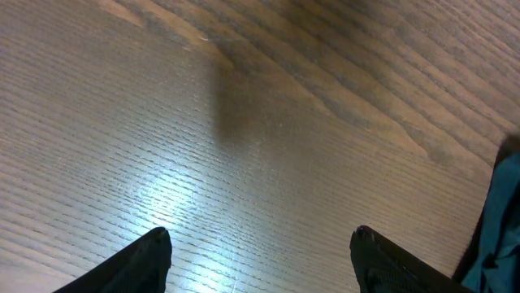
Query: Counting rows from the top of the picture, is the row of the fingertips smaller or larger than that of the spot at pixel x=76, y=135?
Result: The row number is larger for the fingertips.
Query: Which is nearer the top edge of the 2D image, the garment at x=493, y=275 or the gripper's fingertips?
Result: The gripper's fingertips are nearer the top of the 2D image than the garment at x=493, y=275.
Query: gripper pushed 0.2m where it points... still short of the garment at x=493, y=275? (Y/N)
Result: N
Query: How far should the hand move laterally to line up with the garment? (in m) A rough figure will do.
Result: I'd say 0.20m to the right.
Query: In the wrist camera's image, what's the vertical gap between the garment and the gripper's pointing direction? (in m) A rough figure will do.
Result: Roughly 0.13m down.
